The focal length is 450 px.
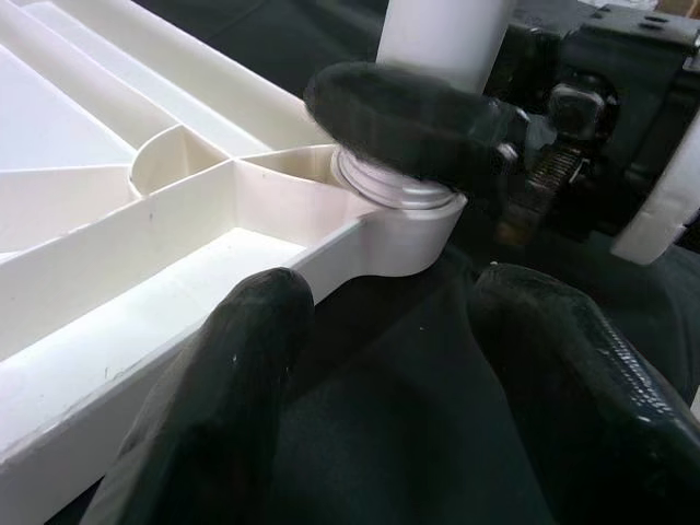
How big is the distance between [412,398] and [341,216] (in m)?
0.06

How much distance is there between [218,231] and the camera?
168 mm

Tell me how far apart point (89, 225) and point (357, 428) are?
9.4 centimetres

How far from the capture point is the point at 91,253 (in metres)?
0.13

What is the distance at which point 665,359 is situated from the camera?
0.16 metres

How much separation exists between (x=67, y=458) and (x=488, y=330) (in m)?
0.09

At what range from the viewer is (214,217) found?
0.532 feet

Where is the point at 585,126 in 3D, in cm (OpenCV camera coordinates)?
(5.4, -3.2, 10.5)

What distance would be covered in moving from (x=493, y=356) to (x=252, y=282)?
0.164 feet

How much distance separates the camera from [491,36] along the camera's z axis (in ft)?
0.37

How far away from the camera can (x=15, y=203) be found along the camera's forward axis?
138 millimetres

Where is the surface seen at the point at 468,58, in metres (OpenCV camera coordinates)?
(0.029, -0.053, 0.114)

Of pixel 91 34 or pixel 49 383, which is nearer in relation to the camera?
pixel 49 383

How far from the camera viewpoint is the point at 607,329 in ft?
0.21

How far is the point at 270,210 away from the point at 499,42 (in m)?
0.09

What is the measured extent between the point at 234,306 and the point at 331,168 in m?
0.09

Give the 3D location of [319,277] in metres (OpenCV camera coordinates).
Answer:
(-0.012, 0.004, 0.138)

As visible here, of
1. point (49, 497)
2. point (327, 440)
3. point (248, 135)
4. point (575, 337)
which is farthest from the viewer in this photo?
point (248, 135)

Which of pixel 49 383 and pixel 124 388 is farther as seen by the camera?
pixel 49 383

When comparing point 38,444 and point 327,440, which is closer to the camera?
point 38,444

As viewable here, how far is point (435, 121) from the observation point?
0.10 m

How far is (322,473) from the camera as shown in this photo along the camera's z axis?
0.12m

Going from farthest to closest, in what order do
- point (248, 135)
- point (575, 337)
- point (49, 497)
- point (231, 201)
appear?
point (248, 135) → point (231, 201) → point (49, 497) → point (575, 337)
